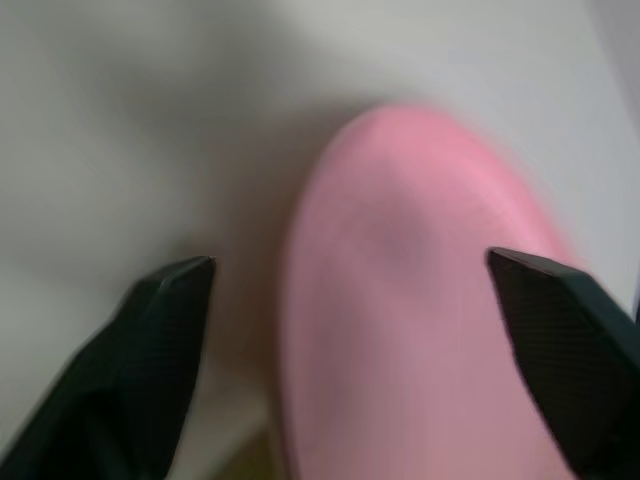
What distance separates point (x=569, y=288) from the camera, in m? 0.070 m.
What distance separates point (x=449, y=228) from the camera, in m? 0.173 m.
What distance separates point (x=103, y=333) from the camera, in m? 0.064 m.
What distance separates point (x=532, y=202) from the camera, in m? 0.224 m.
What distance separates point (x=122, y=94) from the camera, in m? 0.105 m.
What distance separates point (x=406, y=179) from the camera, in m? 0.160 m.
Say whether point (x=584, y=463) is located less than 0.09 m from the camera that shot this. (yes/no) Yes.
